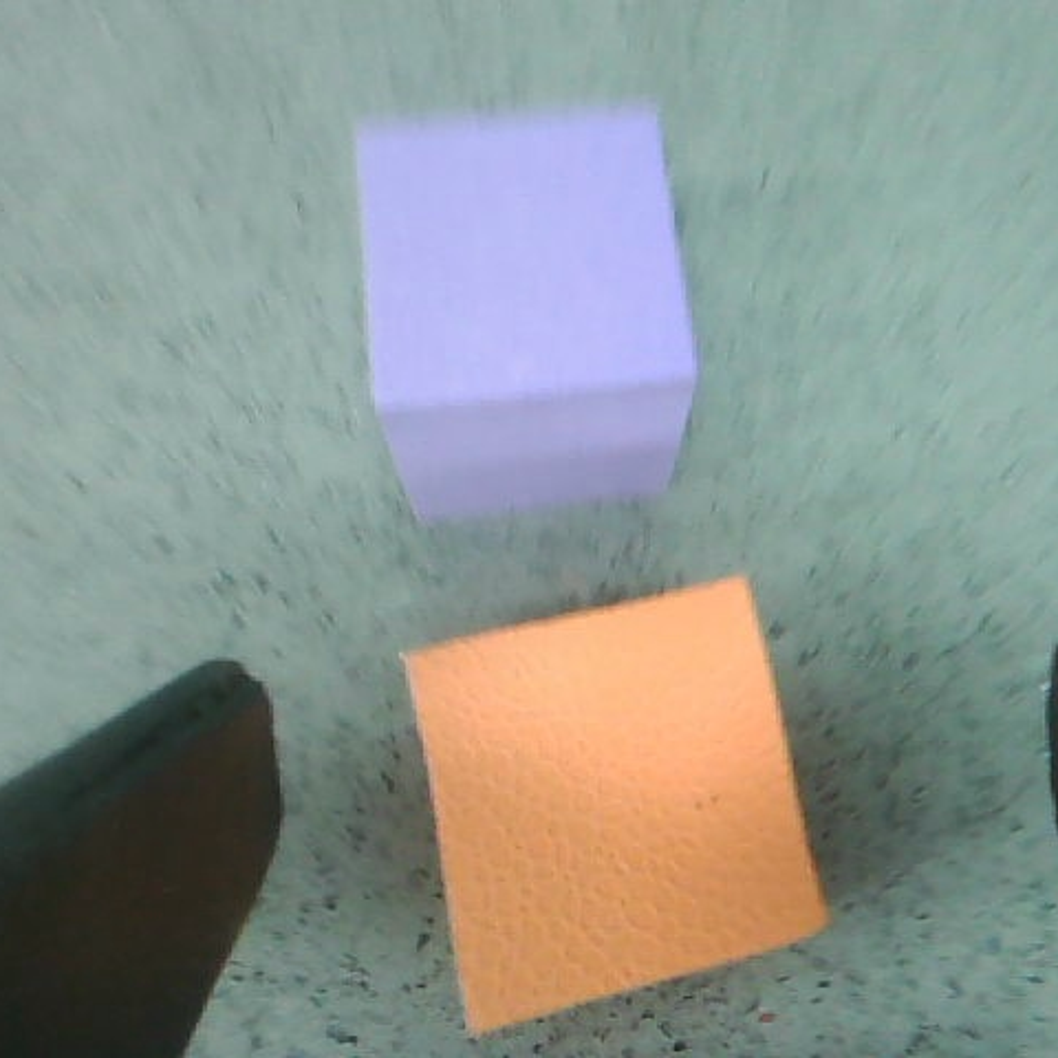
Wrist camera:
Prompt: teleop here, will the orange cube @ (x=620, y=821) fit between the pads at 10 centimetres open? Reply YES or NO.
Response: YES

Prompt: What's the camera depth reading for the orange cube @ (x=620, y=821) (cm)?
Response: 17.2 centimetres

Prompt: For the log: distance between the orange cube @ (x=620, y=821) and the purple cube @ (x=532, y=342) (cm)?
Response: 8.7 centimetres

